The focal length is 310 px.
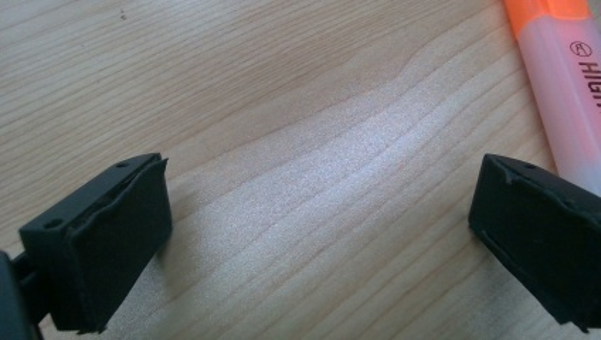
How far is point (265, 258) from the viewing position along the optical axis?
0.305 ft

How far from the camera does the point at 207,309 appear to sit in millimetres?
87

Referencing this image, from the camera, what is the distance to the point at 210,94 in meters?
0.115

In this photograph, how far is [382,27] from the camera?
129 millimetres

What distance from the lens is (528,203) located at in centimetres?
6.9

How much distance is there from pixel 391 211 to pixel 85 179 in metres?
0.101

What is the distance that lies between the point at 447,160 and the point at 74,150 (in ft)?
0.423

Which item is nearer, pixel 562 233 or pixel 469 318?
pixel 562 233

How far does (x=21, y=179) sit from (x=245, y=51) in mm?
90

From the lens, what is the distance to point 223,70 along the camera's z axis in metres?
0.119

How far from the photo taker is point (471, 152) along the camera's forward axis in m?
0.107

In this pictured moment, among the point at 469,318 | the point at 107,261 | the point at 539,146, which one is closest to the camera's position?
the point at 107,261

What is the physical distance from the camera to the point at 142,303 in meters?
0.088

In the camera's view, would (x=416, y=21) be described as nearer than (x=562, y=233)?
No

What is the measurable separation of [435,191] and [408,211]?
0.47 inches

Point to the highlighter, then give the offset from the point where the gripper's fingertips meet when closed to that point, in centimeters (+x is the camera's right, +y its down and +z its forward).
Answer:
(563, 85), offset (8.0, -3.1, -0.8)

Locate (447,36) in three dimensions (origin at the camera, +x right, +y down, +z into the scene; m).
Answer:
(0.061, -0.056, 0.127)

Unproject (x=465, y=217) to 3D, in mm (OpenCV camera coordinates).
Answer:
(53, 15, 98)
